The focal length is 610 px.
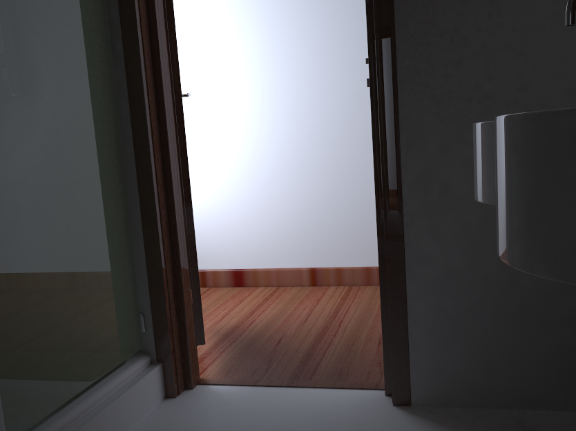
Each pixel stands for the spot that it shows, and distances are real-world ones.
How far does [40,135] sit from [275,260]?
7.02 ft

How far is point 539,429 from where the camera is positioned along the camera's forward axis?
67.2 inches

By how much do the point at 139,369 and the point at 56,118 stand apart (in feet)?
2.81

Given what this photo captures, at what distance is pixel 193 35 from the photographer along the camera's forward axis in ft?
11.8

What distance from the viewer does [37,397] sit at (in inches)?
62.0

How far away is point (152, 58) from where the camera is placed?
205 cm

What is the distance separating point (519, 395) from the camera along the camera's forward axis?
183cm

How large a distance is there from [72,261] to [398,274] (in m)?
0.96

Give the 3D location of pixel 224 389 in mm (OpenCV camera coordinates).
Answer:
(-224, 619, 2160)

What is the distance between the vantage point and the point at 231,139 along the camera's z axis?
3608 millimetres

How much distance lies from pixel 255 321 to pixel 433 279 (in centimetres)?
131

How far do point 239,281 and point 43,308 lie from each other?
212 cm

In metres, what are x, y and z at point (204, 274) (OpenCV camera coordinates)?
(-0.51, 0.36, 3.74)

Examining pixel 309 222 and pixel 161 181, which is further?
pixel 309 222

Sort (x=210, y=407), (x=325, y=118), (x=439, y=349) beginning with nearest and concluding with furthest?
1. (x=439, y=349)
2. (x=210, y=407)
3. (x=325, y=118)

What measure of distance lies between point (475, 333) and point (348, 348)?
74cm

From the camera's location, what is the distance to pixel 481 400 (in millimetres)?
1857

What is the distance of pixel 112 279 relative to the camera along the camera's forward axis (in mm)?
1943

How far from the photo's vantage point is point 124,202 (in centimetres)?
204

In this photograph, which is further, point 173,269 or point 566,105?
point 173,269

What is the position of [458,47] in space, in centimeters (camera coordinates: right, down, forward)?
(49, -48, 174)

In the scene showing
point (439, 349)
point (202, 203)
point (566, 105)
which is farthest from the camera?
point (202, 203)

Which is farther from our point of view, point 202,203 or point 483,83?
point 202,203
